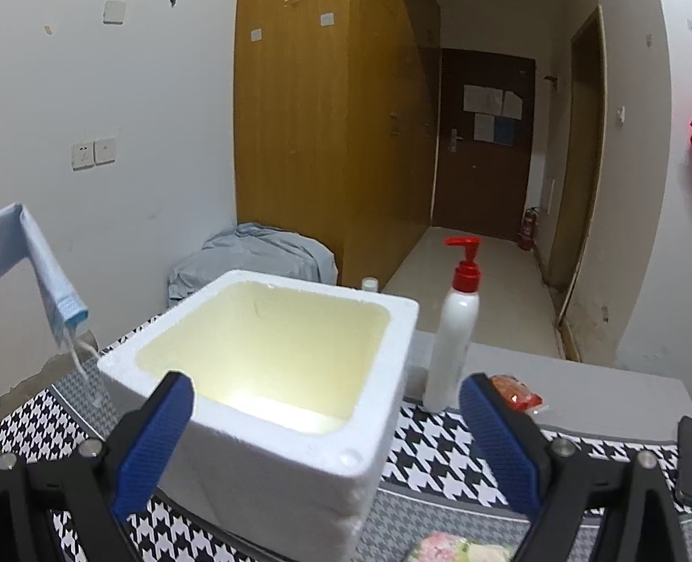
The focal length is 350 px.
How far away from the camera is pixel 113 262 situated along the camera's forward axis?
1047 millimetres

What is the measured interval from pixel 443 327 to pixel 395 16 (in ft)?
6.681

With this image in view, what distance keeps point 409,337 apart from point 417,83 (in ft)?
8.461

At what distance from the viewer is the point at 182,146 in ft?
4.035

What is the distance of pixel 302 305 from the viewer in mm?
294

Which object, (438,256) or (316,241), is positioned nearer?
(316,241)

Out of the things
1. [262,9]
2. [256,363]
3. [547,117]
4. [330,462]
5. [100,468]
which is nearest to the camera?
[100,468]

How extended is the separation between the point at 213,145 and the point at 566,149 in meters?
2.524

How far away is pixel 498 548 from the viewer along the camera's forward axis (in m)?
0.177

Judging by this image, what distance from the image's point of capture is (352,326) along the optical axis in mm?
285

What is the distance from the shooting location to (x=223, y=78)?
4.321 ft

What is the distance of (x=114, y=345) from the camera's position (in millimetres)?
436

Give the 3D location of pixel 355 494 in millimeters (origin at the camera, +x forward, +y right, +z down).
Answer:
(139, 6, 100)

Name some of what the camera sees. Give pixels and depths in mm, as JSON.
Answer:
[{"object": "flowered tissue pack", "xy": [460, 553], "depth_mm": 181}, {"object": "red packet", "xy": [516, 391], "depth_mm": 365}, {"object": "white pump bottle", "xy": [454, 340], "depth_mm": 328}, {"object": "white foam box", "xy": [381, 312], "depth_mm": 270}]

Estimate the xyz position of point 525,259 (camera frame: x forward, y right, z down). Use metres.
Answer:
(3.058, 1.777, -0.211)

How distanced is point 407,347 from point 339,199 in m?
1.277

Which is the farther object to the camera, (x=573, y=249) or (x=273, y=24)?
(x=573, y=249)

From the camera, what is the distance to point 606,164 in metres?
1.385
